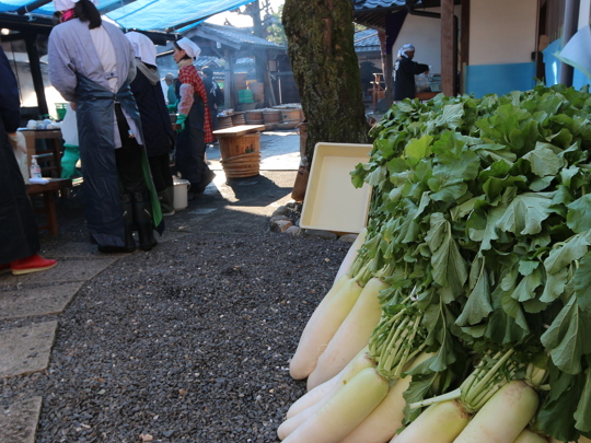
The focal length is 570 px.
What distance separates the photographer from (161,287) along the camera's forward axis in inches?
166

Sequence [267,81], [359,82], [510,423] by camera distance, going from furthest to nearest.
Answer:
[267,81], [359,82], [510,423]

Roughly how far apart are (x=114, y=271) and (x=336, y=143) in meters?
2.15

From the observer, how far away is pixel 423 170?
6.00 feet

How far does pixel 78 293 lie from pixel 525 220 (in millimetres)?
3537

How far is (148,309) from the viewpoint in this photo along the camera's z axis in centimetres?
383

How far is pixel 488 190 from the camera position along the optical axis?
5.08 feet

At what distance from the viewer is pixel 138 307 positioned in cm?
386

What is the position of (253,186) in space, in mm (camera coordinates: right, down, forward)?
(-629, -534, 8713)

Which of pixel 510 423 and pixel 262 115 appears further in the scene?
pixel 262 115

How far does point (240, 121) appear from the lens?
65.4ft

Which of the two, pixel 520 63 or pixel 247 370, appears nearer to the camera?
pixel 247 370

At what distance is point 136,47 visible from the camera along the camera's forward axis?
6358 millimetres

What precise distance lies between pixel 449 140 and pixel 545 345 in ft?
2.53

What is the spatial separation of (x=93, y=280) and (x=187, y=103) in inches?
157

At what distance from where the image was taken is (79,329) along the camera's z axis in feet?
11.8

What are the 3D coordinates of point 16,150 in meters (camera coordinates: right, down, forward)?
(-2.29, -0.59, 4.84)

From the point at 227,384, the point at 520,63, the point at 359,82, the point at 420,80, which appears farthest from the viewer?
the point at 420,80

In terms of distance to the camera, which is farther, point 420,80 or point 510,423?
point 420,80

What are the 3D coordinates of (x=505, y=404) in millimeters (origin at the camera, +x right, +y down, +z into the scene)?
(543, 473, 1435)

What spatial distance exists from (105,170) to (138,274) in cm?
105

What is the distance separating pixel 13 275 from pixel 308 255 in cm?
237

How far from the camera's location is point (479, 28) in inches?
335
